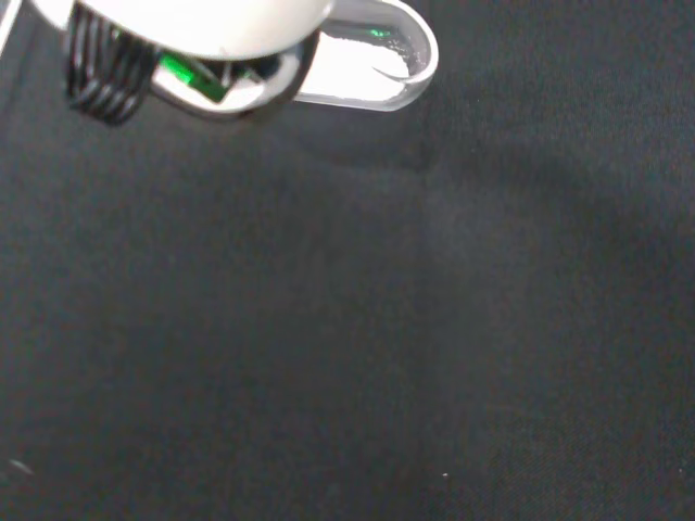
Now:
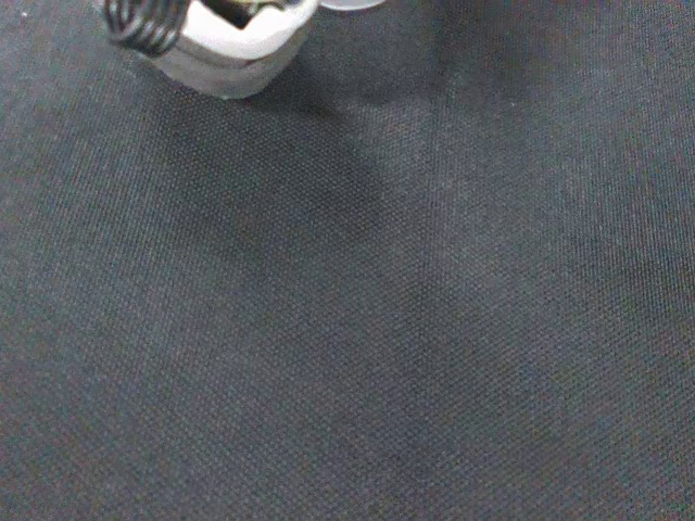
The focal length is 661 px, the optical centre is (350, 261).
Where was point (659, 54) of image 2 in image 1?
[565, 111]
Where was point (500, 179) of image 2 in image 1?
[465, 196]
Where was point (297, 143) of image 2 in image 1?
[343, 182]
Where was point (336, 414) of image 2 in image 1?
[376, 331]
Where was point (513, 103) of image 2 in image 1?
[472, 149]
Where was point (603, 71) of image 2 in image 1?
[528, 124]
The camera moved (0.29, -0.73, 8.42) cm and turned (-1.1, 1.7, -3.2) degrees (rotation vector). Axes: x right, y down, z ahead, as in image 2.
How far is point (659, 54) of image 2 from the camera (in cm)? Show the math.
In image 1: (565, 111)
Lens distortion: small
Corrected for the turn = (565, 111) rotated by (1.1, -1.7, 3.2) degrees = (553, 111)
Disparity in x = 553 - 659 = -106 px
Pixels from centre = 553 - 350 = 203 px
Depth = (focal length * move right - pixels from centre * move ahead) / disparity = (661 * 0.29 - 203 * 8.42) / (-106) = (191.69 - 1709.26) / (-106) = -1517.57 / (-106) = 14.3 cm
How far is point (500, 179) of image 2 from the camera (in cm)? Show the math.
In image 1: (465, 196)
Lens distortion: small
Corrected for the turn = (465, 196) rotated by (1.1, -1.7, 3.2) degrees = (449, 189)
Disparity in x = 449 - 500 = -51 px
Pixels from centre = 449 - 350 = 99 px
Depth = (focal length * move right - pixels from centre * move ahead) / disparity = (661 * 0.29 - 99 * 8.42) / (-51) = (191.69 - 833.58) / (-51) = -641.89 / (-51) = 12.6 cm
